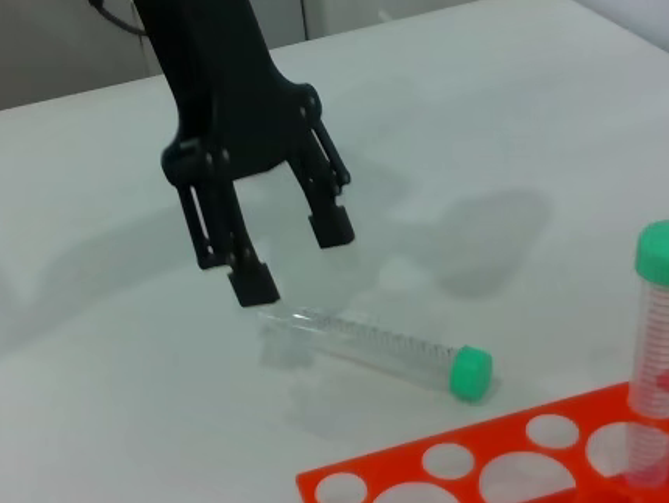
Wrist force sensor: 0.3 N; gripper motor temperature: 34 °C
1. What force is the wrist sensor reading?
The wrist force sensor reads 0.3 N.
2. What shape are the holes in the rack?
Round
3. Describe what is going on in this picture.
A black two-fingered gripper is above a clear tube with a green cap lying on a white surface, near a red rack that holds another tube.
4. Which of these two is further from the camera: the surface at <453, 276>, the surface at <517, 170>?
Of the pair the surface at <453, 276> and the surface at <517, 170>, the one farther out is the surface at <517, 170>.
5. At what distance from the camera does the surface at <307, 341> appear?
The surface at <307, 341> is at a depth of 467 mm.
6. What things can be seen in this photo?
Gripper, two capped tubes, rack, white surface
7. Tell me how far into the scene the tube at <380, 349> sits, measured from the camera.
Along the camera's viewing axis, the tube at <380, 349> is 457 mm out.
